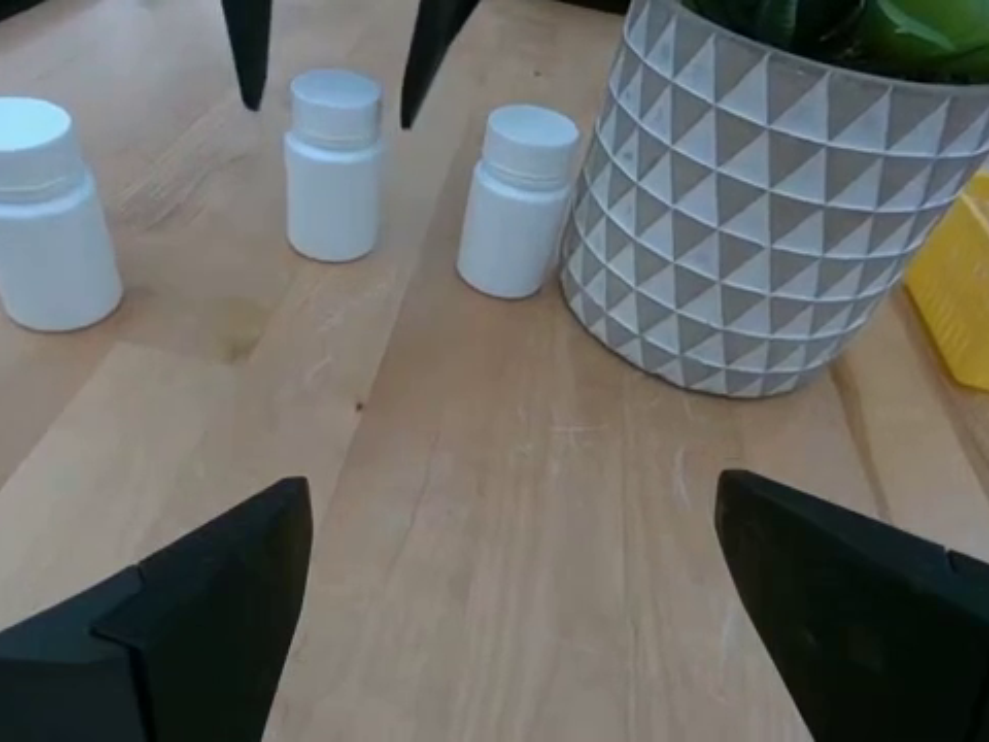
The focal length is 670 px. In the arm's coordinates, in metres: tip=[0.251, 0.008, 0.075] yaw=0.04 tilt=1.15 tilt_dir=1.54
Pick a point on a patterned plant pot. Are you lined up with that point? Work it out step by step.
Patterned plant pot: pixel (781, 196)
Where the gripper would land if lowered vertically: (431, 695)
Offset right in the picture ≈ 0.093 m
Offset up in the picture ≈ 0.120 m
Picture right, in the arm's axes = (cos(yaw), sin(yaw)) = (cos(0.04), sin(0.04)) = (0.999, 0.040)
Picture up, in the arm's axes = (-sin(yaw), cos(yaw)) = (-0.040, 0.999)
Move = offset right × picture right + offset up × picture up = 0.093 × (0.999, 0.040) + 0.120 × (-0.040, 0.999) = (0.088, 0.124) m
New position = tip + move = (0.251, 0.008) + (0.088, 0.124) = (0.339, 0.132) m
Length of the move = √(0.088² + 0.124²) = 0.152 m
Lined up (within 0.02 m)? 0.152 ≥ 0.02, so no
